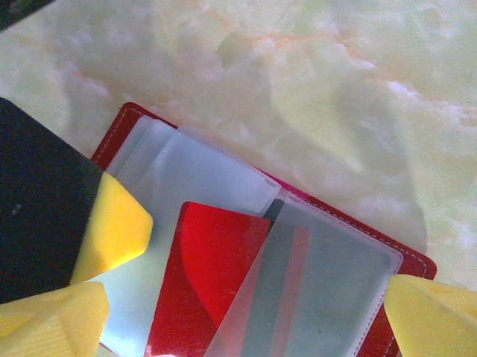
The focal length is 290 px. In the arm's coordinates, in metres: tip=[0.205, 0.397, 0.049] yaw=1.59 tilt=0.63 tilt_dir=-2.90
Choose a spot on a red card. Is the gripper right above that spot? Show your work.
Red card: at (209, 276)
Where the gripper would land: (255, 279)
Offset right in the image ≈ -0.018 m
Offset up in the image ≈ 0.001 m
Image right, in the arm's axes = (cos(yaw), sin(yaw)) = (cos(1.59), sin(1.59)) = (-0.019, 1.000)
Image up, in the arm's axes = (-sin(yaw), cos(yaw)) = (-1.000, -0.019)
Move = offset right × image right + offset up × image up = -0.018 × (-0.019, 1.000) + 0.001 × (-1.000, -0.019) = (-0.001, -0.018) m
Target = tip + move = (0.205, 0.397) + (-0.001, -0.018) = (0.204, 0.379) m
Length of the move = √((-0.001)² + (-0.018)²) = 0.018 m
Lined up (within 0.02 m)? 0.018 < 0.02, so yes
